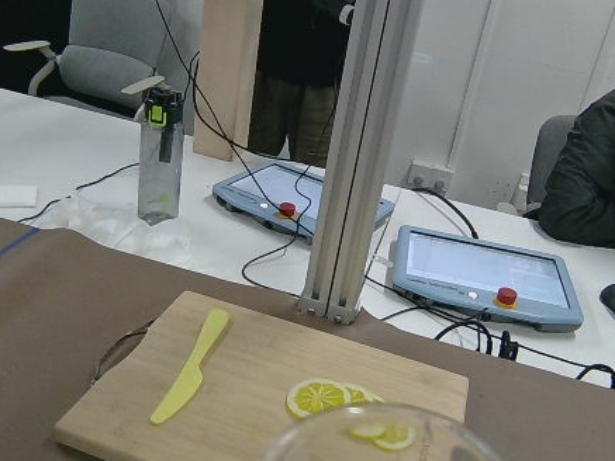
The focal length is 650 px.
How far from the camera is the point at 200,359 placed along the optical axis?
2.096 ft

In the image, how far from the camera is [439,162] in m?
2.653

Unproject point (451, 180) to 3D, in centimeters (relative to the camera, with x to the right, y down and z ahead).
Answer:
(58.9, -20.5, 265.7)

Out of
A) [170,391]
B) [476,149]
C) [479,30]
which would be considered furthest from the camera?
[476,149]

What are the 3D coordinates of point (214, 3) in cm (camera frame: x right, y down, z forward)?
(-18.5, -45.4, 129.5)

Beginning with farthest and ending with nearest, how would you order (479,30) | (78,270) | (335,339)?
(479,30)
(78,270)
(335,339)

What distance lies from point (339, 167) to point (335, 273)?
12.5 cm

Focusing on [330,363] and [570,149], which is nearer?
[330,363]

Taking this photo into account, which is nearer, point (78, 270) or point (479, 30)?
point (78, 270)

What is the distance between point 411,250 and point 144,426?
0.655 metres

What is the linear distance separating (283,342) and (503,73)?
80.64 inches

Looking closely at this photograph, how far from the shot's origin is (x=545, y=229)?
132.0 centimetres

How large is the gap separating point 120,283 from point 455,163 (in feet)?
6.785

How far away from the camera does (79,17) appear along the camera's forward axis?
2482 mm

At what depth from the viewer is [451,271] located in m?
1.073

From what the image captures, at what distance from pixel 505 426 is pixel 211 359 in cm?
30.0

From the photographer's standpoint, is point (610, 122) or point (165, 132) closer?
point (165, 132)

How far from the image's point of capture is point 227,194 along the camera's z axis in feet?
3.954

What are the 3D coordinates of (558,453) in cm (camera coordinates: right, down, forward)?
(24.2, 21.5, 62.7)

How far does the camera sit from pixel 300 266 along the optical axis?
42.05 inches

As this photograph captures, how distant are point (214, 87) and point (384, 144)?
80.0 cm

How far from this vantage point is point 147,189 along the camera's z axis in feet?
3.550

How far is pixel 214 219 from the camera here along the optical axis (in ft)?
3.838
